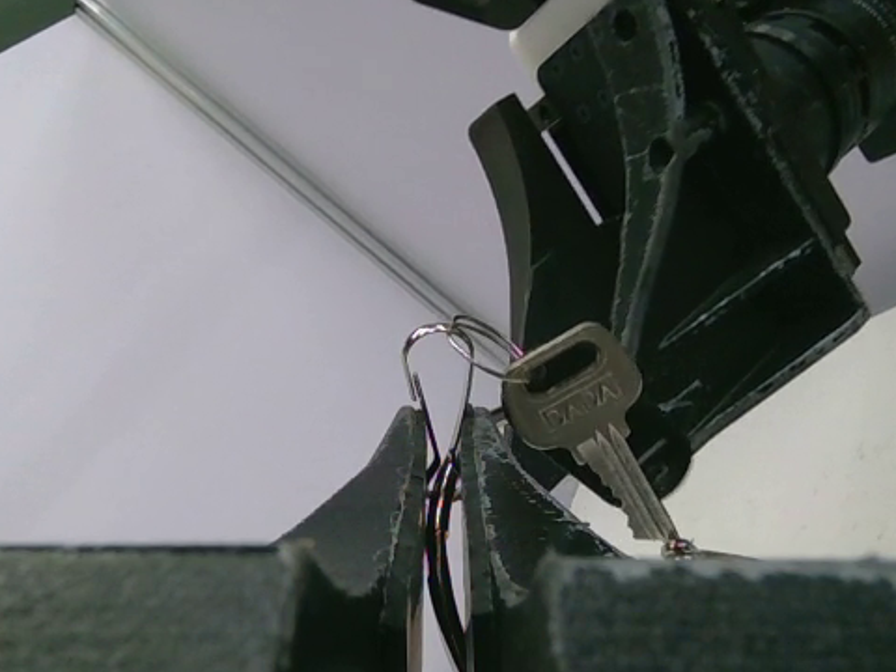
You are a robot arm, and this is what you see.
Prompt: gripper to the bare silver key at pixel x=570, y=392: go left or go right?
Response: Confirmed: right.

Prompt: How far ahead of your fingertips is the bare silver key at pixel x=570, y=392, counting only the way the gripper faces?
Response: Roughly 0.013 m ahead of the tips.

